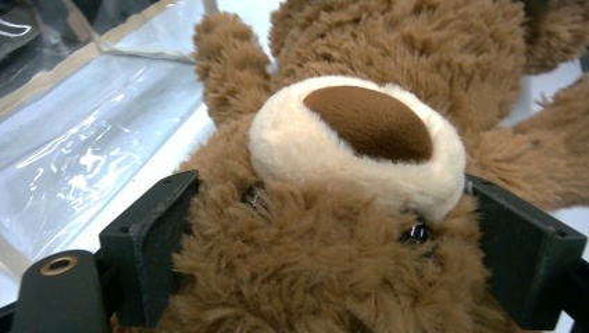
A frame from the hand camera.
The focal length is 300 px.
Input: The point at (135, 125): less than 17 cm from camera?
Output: no
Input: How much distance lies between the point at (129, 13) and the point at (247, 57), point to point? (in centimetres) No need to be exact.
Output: 32 cm
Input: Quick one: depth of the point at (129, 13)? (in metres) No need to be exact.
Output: 0.39 m
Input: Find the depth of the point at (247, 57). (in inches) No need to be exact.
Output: 7 in
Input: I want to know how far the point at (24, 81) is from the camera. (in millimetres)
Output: 337 mm
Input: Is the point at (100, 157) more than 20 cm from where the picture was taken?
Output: yes
